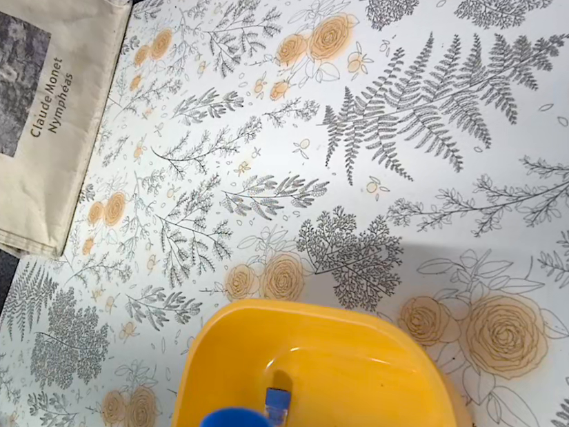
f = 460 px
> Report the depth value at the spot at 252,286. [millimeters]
360 millimeters
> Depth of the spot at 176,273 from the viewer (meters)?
0.415 meters
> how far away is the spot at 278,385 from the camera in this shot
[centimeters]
31.4 centimeters
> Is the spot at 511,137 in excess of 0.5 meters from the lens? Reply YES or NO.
NO
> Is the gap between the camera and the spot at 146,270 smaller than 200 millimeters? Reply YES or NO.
NO
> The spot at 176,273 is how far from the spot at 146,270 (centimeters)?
4.6 centimeters
